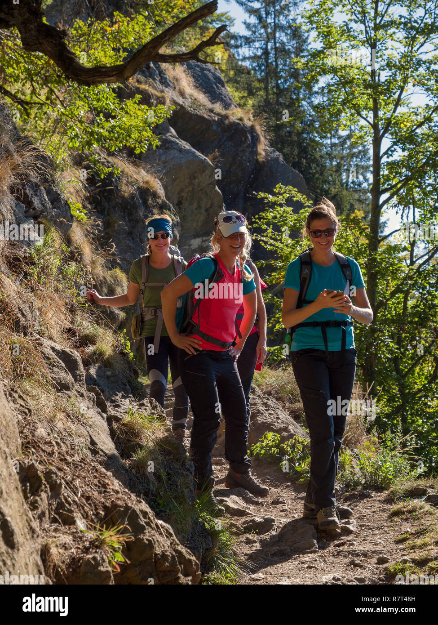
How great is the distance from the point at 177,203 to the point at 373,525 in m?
13.7

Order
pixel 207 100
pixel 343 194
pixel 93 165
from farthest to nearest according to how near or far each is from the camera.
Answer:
1. pixel 343 194
2. pixel 207 100
3. pixel 93 165

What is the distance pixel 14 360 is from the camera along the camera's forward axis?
11.8 ft

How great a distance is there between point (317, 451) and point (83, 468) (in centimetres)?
185

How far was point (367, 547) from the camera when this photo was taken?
13.2 ft

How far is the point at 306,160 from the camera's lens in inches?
1144

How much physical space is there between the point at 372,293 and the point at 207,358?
10.8 m

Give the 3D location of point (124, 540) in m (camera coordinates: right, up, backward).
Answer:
(-0.51, -1.22, -2.86)

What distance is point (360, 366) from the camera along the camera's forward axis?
13109mm

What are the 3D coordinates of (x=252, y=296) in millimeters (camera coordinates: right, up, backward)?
(294, 145, -4727)

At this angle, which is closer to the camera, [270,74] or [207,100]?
[207,100]

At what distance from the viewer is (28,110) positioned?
6.87 meters

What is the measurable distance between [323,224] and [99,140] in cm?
458

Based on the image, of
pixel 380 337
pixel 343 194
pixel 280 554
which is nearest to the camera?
pixel 280 554

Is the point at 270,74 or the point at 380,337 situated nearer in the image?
the point at 380,337

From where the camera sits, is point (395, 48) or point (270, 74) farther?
point (270, 74)

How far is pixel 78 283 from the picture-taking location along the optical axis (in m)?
7.58

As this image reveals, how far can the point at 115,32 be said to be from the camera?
9406mm

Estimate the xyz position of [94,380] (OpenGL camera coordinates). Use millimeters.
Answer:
(-1147, -623, -4922)

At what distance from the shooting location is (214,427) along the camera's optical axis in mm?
4262

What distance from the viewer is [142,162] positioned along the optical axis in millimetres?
14758

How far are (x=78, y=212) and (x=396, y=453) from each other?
620 centimetres
